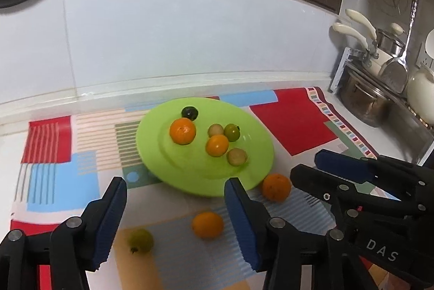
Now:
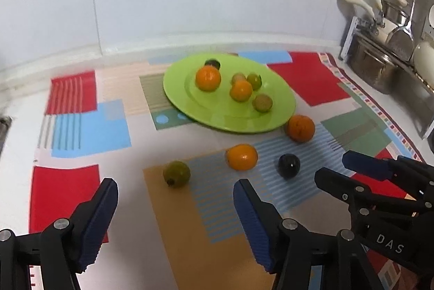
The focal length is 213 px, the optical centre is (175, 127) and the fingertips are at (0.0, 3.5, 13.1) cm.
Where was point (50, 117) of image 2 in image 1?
[26, 166]
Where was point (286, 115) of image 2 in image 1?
[261, 174]
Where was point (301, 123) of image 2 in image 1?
[275, 187]
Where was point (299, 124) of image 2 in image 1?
[273, 188]
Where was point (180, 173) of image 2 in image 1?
[144, 241]
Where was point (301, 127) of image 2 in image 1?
[276, 190]
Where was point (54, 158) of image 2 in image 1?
[30, 212]
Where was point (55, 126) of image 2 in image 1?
[31, 177]
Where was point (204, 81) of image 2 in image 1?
[177, 136]
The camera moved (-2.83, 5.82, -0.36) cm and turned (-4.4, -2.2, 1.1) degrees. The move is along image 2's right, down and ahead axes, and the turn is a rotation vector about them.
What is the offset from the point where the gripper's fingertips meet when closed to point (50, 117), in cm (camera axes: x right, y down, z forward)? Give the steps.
In image 1: (26, 166)
Lens distortion: too large to triangulate
Depth: about 28.0 cm
Right of the camera: about -18.7 cm
Down from the camera: about -1.5 cm
From the fingertips = (right, down, depth) - fingertips = (-18.7, -1.5, 28.0) - (0.0, 3.5, 13.1) = (-18.7, -5.0, 14.9) cm
Between the fingers? no
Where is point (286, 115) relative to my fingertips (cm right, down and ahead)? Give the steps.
In image 1: (261, 174)
Lens distortion: too large to triangulate
Depth: about 28.2 cm
Right of the camera: about 16.2 cm
Down from the camera: about -1.6 cm
From the fingertips = (right, down, depth) - fingertips = (16.2, -1.6, 28.2) - (0.0, 3.5, 13.1) = (16.2, -5.1, 15.1) cm
Between the fingers? no
